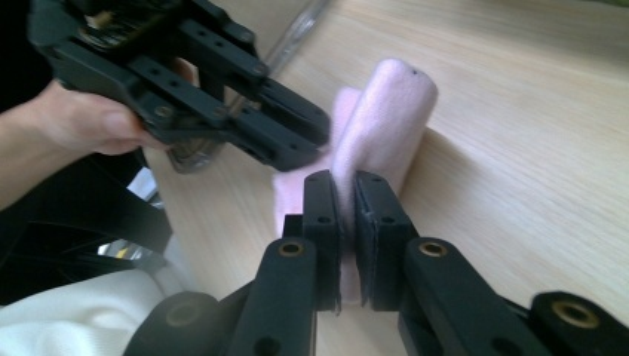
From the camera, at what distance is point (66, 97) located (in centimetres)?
15.5

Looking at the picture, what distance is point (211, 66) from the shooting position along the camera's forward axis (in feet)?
0.541

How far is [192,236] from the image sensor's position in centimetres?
21.6

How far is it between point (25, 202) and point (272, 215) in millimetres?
338

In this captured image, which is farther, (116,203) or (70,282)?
(70,282)

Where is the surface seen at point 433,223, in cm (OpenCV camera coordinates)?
(4.8, 1.9, 12.9)

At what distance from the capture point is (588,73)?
117 mm

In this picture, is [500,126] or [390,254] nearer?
[390,254]

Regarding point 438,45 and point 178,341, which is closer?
point 178,341

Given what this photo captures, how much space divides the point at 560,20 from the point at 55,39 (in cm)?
20.6

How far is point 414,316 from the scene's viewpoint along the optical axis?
0.228 ft

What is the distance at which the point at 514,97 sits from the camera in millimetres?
129

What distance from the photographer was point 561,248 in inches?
4.07

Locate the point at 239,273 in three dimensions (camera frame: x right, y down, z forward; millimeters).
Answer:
(-41, 54, 179)

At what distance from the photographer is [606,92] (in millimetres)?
112

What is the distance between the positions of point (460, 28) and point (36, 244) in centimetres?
150.3

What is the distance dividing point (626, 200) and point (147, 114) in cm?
17.3

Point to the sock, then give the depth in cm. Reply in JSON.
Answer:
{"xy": [389, 117], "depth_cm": 9.3}
